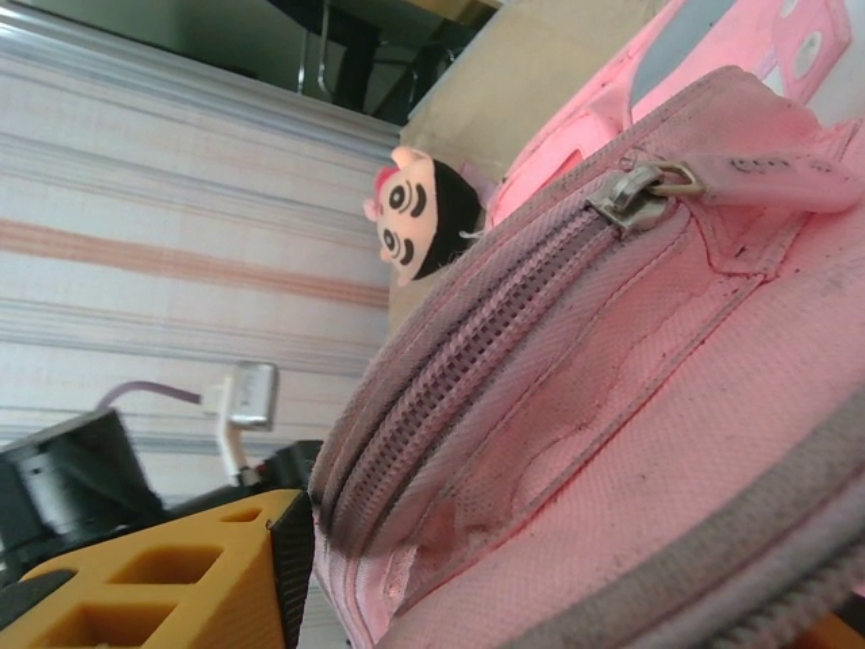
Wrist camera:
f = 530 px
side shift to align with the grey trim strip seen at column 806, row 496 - Right: 3 cm
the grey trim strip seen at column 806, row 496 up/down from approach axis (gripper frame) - Up: 4 cm
